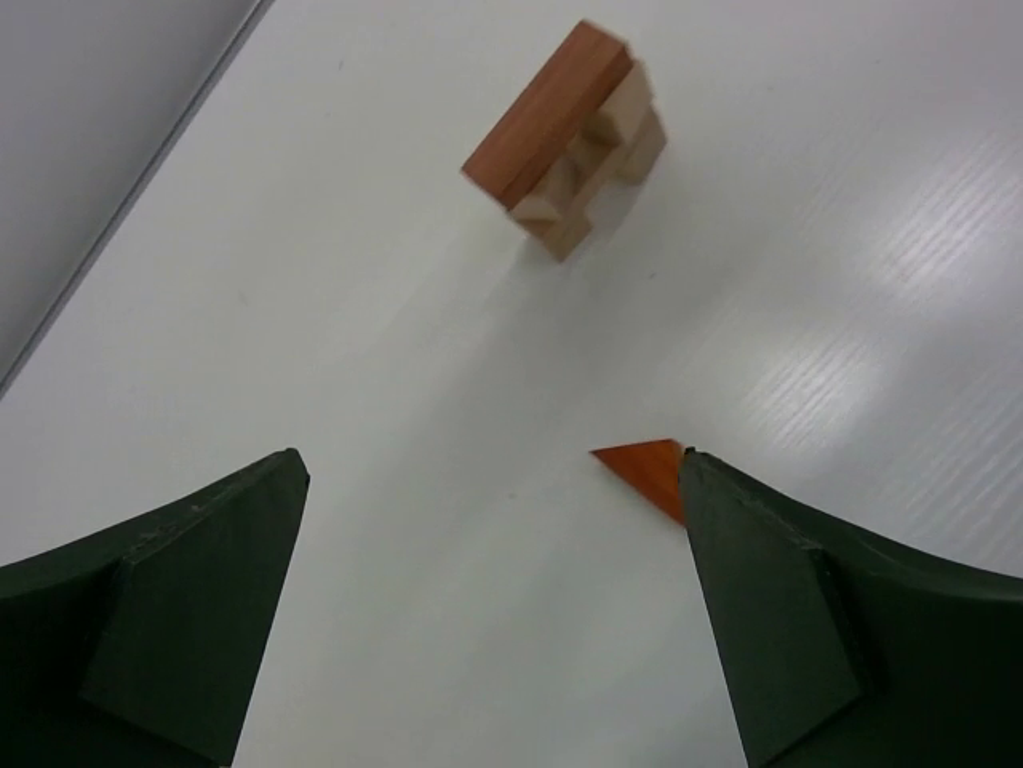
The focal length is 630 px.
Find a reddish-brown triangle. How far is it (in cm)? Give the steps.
Position in the image: (648, 476)
Endpoints: (636, 489), (675, 441)
Size in pixels = sqrt((675 - 636)^2 + (489 - 441)^2) = 62 px
Real size: about 2.9 cm
Distance = focal length * real size / size in pixels = 630 * 2.9 / 62 = 29.5 cm
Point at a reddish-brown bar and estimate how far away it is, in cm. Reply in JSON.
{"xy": [544, 112], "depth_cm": 28.5}
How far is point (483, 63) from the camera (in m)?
0.42
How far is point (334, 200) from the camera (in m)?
0.45
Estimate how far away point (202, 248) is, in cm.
50.1
